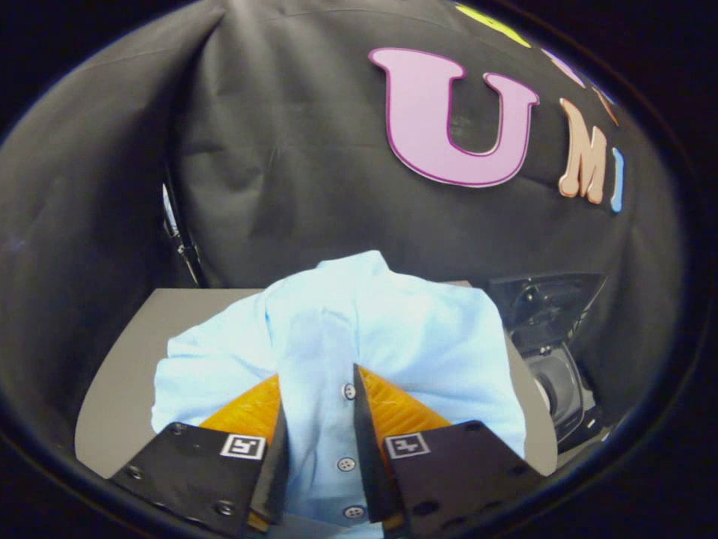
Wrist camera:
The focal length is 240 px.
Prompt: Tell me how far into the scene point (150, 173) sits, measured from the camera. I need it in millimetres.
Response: 239 mm

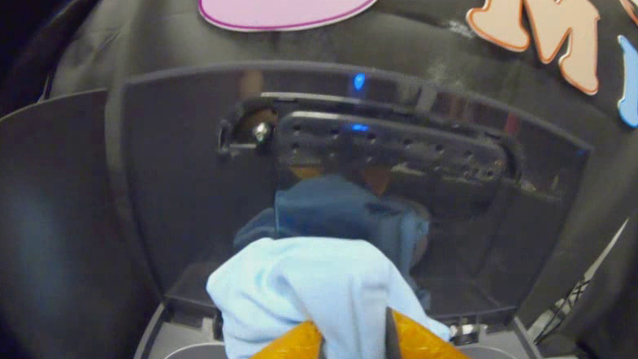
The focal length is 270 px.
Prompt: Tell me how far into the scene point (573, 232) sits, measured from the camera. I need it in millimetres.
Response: 420 mm

